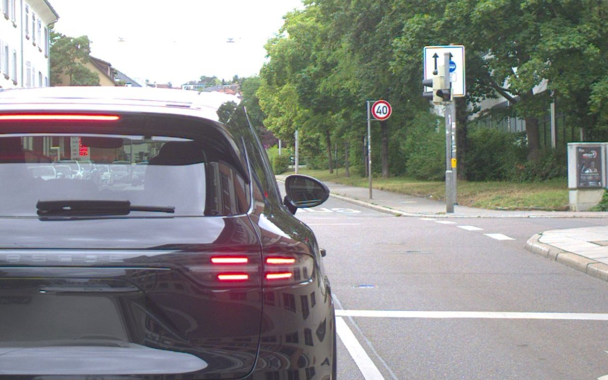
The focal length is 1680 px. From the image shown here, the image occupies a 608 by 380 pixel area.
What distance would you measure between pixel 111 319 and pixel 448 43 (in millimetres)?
38648

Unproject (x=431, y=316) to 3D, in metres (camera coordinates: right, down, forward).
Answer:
(1.07, 1.05, 14.11)

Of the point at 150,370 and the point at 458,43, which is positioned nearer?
the point at 150,370

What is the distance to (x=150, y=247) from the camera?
17.7 ft

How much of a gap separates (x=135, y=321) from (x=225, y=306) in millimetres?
287

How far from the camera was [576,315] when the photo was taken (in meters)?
14.4

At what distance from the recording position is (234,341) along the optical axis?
5370mm

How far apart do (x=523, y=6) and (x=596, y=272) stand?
78.3 ft

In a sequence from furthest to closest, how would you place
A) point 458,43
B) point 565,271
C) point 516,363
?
point 458,43
point 565,271
point 516,363

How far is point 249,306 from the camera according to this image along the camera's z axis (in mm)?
5359

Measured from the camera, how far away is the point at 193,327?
17.3ft

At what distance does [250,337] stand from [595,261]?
46.9 feet

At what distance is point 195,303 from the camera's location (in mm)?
5345

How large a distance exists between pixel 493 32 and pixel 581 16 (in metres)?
2.53

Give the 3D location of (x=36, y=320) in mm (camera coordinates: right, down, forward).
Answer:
(-838, 408, 5258)

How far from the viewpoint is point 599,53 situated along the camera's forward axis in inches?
1584

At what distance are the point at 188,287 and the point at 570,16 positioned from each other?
4085cm

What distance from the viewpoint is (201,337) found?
529 centimetres

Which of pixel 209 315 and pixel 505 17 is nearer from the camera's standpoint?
pixel 209 315

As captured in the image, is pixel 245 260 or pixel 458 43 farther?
pixel 458 43

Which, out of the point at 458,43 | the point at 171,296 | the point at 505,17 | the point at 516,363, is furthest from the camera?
the point at 505,17

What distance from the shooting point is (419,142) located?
240 feet

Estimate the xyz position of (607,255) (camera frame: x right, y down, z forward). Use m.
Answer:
(3.48, 0.75, 19.49)
